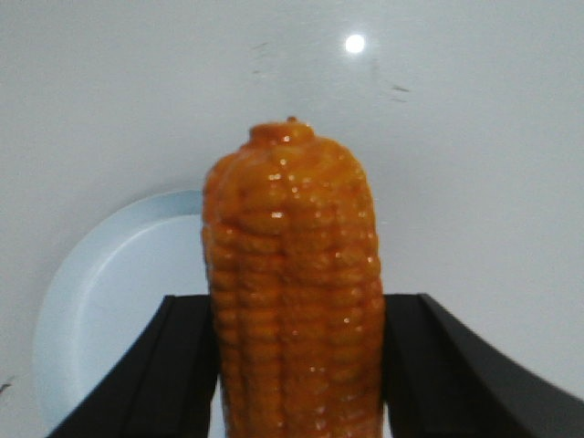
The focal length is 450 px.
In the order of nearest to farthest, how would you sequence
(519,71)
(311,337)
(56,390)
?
(311,337) → (56,390) → (519,71)

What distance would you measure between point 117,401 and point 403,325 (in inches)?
2.33

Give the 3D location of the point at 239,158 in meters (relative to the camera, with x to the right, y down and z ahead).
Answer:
(-0.010, -0.011, 0.094)

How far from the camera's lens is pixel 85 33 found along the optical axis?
29.6 centimetres

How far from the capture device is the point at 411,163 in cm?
27.6

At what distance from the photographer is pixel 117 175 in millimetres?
283

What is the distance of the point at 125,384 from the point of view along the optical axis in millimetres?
80

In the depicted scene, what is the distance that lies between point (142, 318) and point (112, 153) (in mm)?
104

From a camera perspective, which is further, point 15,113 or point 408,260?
point 15,113

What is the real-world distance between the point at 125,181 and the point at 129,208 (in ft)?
0.095

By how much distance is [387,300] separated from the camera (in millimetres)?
108

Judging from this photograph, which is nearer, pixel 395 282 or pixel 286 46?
pixel 395 282

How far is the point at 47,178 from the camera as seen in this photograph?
28.4cm

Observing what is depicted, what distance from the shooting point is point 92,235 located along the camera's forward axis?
259 millimetres

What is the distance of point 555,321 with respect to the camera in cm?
26.0

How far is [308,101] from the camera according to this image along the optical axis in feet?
0.932

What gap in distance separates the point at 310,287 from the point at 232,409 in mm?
34

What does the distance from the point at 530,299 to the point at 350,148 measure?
0.137 meters

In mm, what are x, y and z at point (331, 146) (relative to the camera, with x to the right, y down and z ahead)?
(9, -14, 98)

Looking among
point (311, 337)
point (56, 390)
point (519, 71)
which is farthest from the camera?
point (519, 71)

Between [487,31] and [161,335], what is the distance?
0.281m

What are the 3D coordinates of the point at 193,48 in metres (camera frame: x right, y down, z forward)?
(-0.062, -0.103, 0.292)
